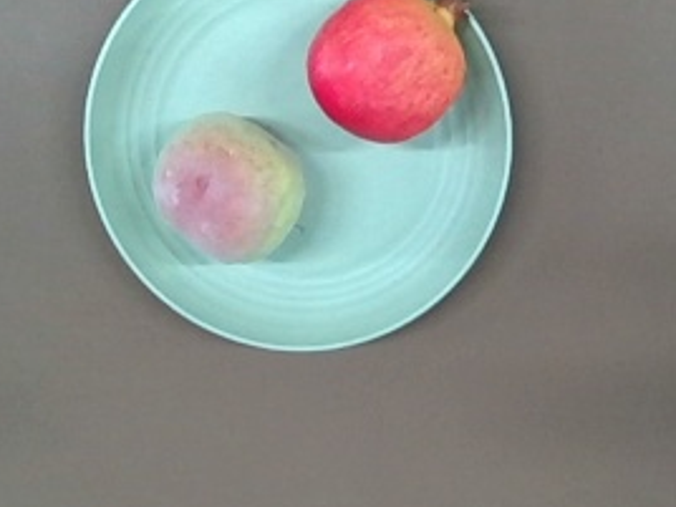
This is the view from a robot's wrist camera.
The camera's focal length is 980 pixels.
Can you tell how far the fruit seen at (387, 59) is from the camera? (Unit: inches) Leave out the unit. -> 17.8
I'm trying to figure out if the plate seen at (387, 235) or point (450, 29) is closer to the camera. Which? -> point (450, 29)
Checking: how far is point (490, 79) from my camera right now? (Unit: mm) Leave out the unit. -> 511
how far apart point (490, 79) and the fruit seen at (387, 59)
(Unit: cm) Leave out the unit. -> 8.2
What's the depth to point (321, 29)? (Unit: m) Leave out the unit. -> 0.480
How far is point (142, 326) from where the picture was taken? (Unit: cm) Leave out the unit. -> 56.6
